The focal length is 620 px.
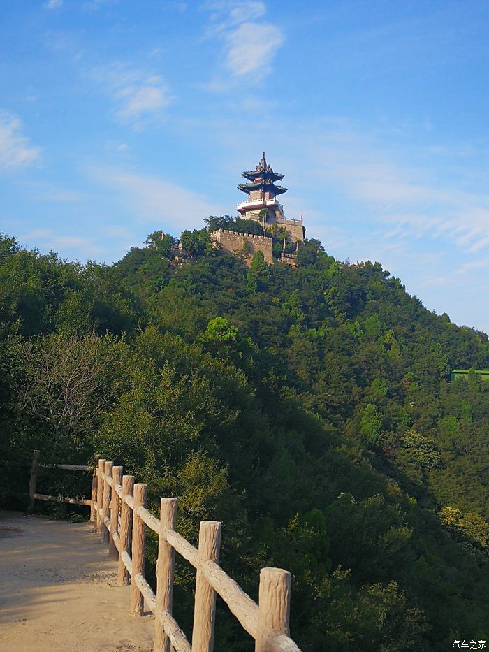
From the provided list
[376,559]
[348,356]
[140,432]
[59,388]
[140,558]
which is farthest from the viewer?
[348,356]

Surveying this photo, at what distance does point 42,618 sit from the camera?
4707 millimetres

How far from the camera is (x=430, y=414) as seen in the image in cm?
5625

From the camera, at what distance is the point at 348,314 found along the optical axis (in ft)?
239

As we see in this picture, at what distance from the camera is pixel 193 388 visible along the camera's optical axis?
14508 millimetres

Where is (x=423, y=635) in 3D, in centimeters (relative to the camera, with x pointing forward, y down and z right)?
(1603, 798, 462)

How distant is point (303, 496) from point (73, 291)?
39.2ft

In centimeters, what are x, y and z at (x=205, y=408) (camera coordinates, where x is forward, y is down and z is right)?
(1437, 191, -91)

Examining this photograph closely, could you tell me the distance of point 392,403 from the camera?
5747 cm

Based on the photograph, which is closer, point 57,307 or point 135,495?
point 135,495

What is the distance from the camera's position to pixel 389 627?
13055 mm

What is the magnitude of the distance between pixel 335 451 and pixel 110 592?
85.7 feet

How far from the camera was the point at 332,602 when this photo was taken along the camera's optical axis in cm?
1090

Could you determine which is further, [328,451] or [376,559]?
[328,451]

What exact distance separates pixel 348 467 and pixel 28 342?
18.6 meters

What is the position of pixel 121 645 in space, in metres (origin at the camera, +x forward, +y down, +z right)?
(4.27, 2.20, -0.84)

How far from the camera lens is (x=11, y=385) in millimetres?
13086

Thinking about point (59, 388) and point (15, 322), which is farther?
point (15, 322)

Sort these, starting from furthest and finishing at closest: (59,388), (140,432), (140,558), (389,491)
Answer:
1. (389,491)
2. (59,388)
3. (140,432)
4. (140,558)

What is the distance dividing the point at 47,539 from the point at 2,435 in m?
4.23

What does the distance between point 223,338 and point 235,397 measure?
13.3 metres

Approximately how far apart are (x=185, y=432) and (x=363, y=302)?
215 feet

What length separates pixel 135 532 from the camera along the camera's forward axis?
5.21 metres
